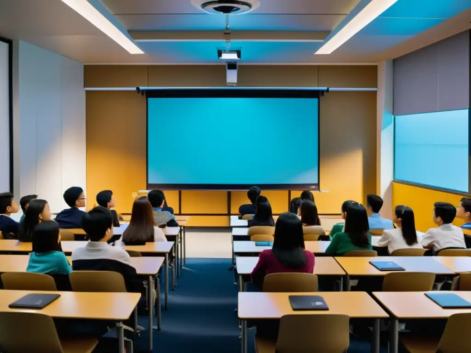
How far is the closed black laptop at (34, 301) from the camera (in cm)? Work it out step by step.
Opposite edges: (8, 306), (60, 294)
Physical size ≈ 30.9 cm
Size in pixels = √((60 - 8)² + (306 - 294)²) = 53 px
Focal length ≈ 470 px
Distance from the camera = focal length × physical size / size in pixels = 470 × 30.9 / 53 = 274.0 cm
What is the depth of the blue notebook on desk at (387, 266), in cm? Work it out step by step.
Opposite edges: (369, 262), (405, 269)
Physical size ≈ 28.8 cm
Size in pixels = √((405 - 369)² + (269 - 262)²) = 37 px
Distance from the camera = focal length × physical size / size in pixels = 470 × 28.8 / 37 = 365.8 cm
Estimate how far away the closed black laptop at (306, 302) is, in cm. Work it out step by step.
Opposite edges: (289, 303), (326, 302)
Physical size ≈ 21.1 cm
Size in pixels = √((326 - 289)² + (303 - 302)²) = 37 px
Distance from the camera = focal length × physical size / size in pixels = 470 × 21.1 / 37 = 268.0 cm
